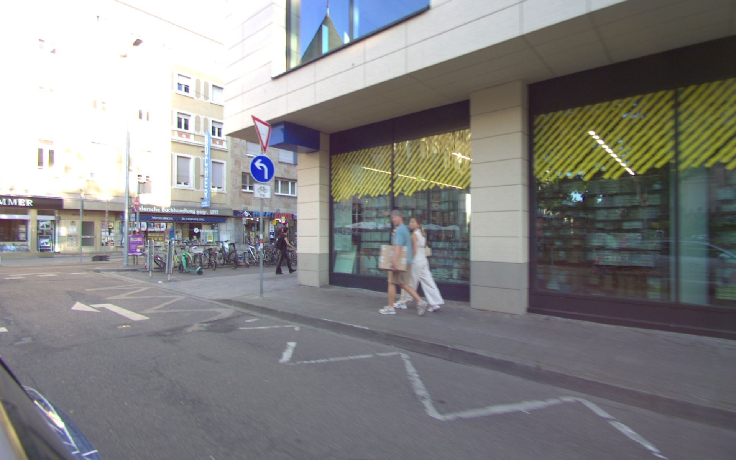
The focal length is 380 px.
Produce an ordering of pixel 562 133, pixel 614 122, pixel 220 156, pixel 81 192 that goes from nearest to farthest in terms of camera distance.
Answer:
1. pixel 614 122
2. pixel 562 133
3. pixel 81 192
4. pixel 220 156

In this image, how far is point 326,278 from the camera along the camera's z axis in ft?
31.7

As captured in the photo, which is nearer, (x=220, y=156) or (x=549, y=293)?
(x=549, y=293)

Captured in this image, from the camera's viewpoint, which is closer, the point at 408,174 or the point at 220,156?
the point at 408,174

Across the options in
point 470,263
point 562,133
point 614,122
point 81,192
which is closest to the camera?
point 614,122

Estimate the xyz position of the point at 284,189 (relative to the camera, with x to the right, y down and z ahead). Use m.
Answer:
(-7.88, -3.88, 38.57)

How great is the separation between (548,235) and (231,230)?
30744 millimetres

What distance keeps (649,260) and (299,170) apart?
9950mm

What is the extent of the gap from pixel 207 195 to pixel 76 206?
28.1ft

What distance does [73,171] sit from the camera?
81.9ft

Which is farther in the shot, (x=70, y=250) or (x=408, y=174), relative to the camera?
(x=70, y=250)

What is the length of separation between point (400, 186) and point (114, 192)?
2587cm

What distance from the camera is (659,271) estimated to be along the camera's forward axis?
10.5 meters

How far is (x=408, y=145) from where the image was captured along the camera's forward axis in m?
8.22

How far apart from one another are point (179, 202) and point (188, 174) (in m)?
2.37

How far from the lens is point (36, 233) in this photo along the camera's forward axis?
23.5m

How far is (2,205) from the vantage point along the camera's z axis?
861 inches

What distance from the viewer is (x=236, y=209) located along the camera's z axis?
33.8 meters

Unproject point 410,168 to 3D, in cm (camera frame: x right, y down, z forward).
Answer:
(104, -126, 819)

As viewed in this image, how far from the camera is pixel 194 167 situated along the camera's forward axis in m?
31.2

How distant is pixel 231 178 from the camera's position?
33484 millimetres

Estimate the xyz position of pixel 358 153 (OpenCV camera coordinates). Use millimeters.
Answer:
(-100, -1762, 9167)

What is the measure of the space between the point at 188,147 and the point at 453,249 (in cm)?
3181
